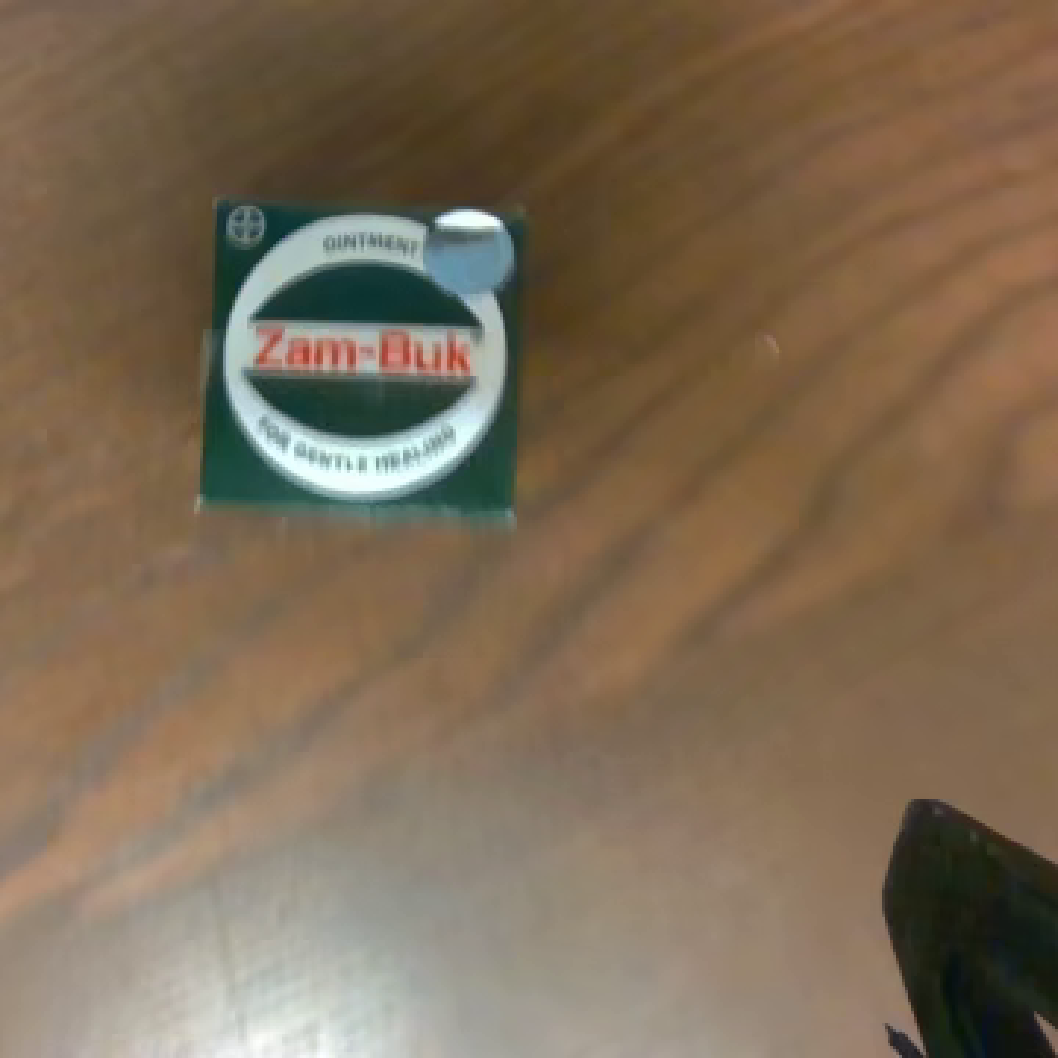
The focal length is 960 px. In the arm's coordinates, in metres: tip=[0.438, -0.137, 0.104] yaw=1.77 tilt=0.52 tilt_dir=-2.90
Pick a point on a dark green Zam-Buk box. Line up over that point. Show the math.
Dark green Zam-Buk box: pixel (360, 357)
Going straight down, the gripper lands at: (427, 729)
Error right in the picture ≈ -0.013 m
Error up in the picture ≈ 0.076 m
Picture right, in the arm's axes = (cos(yaw), sin(yaw)) = (cos(1.77), sin(1.77)) = (-0.198, 0.980)
Picture up, in the arm's axes = (-sin(yaw), cos(yaw)) = (-0.980, -0.198)
Move = error right · picture right + error up · picture up = -0.013 · (-0.198, 0.980) + 0.076 · (-0.980, -0.198) = (-0.072, -0.028) m
Target = tip + move = (0.438, -0.137) + (-0.072, -0.028) = (0.366, -0.165) m
Distance to move = √((-0.072)² + (-0.028)²) = 0.077 m
Lined up before the move (within 0.02 m)? 0.077 ≥ 0.02, so no
